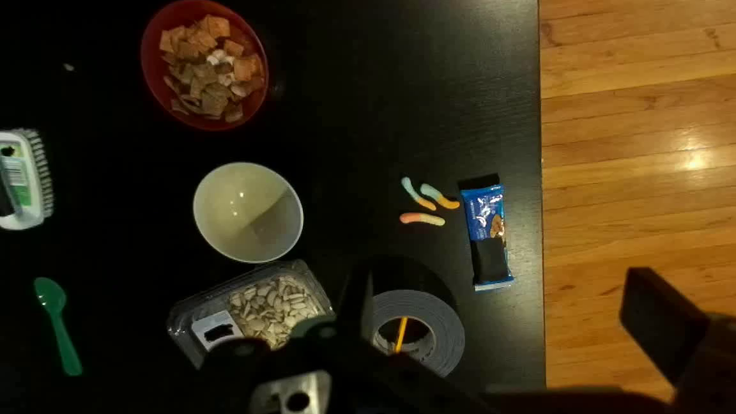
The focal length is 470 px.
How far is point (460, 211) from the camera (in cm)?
56.8
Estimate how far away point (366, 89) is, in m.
0.51
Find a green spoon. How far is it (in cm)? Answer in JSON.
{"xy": [57, 324], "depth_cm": 61.8}
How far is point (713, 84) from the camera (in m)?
1.27
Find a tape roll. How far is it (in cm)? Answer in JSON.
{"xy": [441, 324], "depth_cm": 57.7}
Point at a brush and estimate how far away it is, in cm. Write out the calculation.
Position in the image: (25, 181)
Endpoints: (27, 129), (27, 229)
Apparent size = 229 − 129 = 100 px
Real size ≈ 11.1 cm
Depth = focal length × real size ÷ apparent size = 470 × 11.1 ÷ 100 = 52.2 cm
